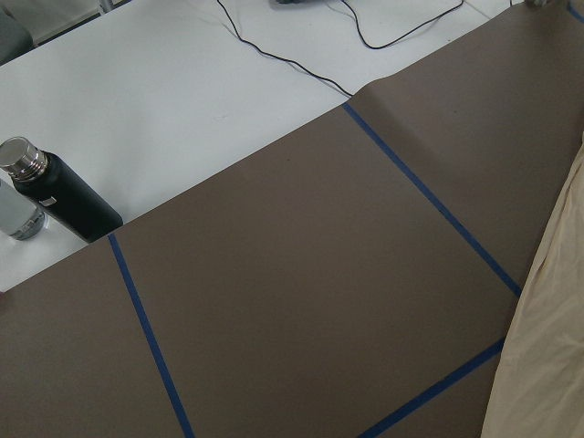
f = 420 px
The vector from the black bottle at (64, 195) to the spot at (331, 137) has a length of 15.3in.
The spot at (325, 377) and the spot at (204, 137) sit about 20.1in from each other.
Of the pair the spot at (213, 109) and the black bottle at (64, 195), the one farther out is the spot at (213, 109).
